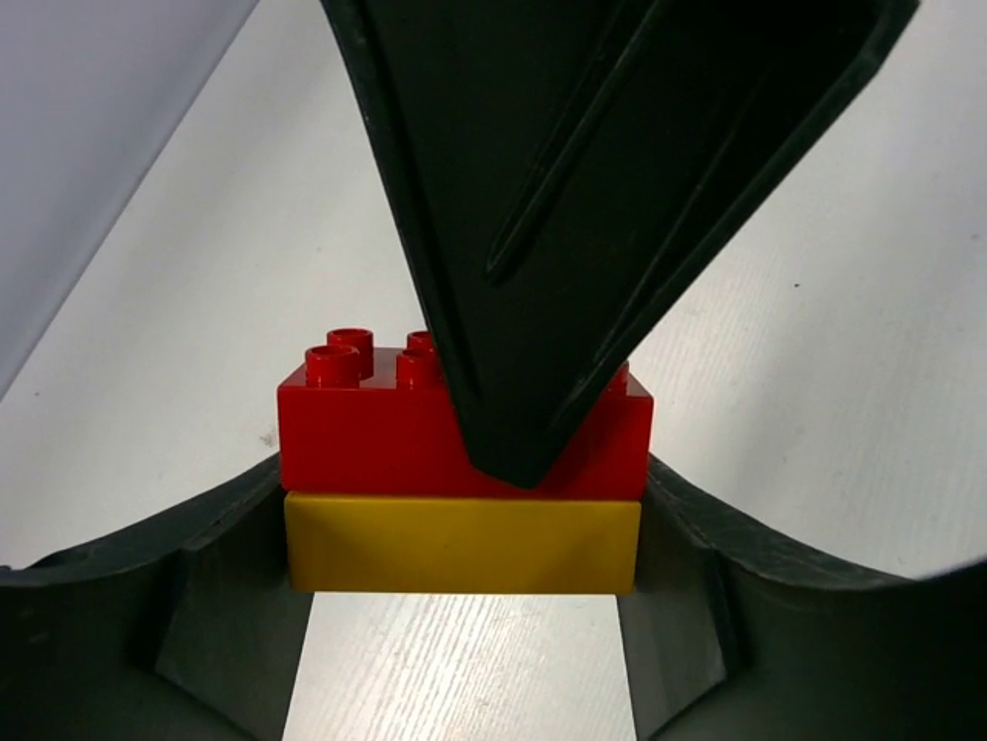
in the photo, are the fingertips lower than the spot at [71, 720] no
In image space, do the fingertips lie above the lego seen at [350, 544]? yes
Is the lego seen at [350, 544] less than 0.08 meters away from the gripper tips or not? yes
